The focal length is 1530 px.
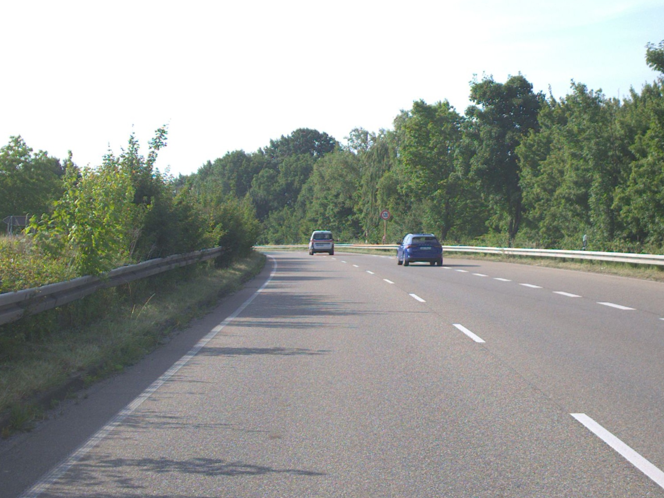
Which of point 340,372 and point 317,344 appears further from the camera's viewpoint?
point 317,344

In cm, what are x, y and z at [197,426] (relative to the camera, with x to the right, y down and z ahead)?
(-106, 139, 1206)

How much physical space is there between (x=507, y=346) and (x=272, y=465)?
1055 centimetres

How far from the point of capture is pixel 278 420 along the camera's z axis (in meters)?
12.4

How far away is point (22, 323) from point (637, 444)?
657 centimetres

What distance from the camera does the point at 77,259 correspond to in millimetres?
19940

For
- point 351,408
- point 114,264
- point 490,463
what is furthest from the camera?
point 114,264

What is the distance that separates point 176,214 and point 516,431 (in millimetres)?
18171

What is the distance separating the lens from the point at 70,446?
1107 centimetres

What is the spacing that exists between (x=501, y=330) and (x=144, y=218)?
6.12 metres

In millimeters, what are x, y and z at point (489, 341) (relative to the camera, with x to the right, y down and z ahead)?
(2186, 1269, 21162)

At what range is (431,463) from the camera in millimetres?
10209

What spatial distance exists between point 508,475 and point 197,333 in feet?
44.4

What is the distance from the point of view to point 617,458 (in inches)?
407

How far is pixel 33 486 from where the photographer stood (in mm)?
9380

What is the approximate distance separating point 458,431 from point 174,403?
10.2 feet

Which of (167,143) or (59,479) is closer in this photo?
(59,479)

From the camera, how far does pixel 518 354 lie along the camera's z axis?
19020mm

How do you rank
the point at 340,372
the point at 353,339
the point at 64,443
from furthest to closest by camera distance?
the point at 353,339 > the point at 340,372 > the point at 64,443

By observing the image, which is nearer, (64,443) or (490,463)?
(490,463)

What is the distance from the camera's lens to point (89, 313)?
19.3m

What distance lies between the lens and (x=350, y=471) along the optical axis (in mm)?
9946

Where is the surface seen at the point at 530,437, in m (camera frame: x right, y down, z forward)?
(1.48, 1.40, 11.38)
